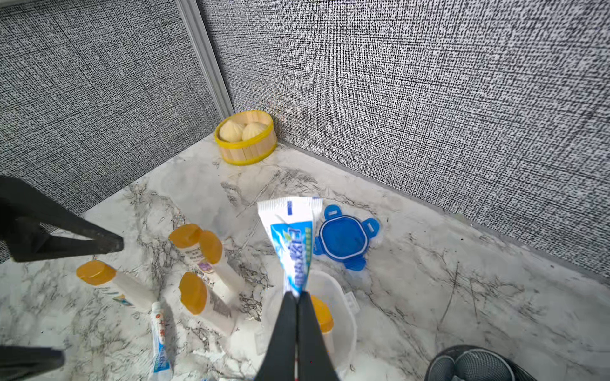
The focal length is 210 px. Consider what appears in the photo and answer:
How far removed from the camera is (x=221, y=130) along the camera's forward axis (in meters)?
0.60

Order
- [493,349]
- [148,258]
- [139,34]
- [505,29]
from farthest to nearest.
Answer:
1. [139,34]
2. [148,258]
3. [493,349]
4. [505,29]

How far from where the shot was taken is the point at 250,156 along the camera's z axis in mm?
558

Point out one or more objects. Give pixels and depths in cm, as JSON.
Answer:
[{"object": "held toothpaste tube", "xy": [292, 243], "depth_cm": 9.1}]

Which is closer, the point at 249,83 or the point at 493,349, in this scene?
the point at 493,349

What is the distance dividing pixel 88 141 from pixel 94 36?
0.23m

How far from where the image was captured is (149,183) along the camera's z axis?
0.58 m

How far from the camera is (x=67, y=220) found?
6.18 inches

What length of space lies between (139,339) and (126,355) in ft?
0.07

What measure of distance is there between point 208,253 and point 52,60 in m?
0.57

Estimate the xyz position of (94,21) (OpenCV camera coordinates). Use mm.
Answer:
(-458, -344, 481)

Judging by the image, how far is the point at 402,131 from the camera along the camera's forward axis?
0.38m

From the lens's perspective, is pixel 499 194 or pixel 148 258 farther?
pixel 148 258

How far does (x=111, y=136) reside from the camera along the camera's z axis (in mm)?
581

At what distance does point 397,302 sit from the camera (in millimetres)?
306

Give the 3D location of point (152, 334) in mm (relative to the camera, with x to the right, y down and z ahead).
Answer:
(-212, 206, 314)

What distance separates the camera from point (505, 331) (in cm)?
26.6

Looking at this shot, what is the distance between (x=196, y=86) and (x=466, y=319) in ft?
2.72
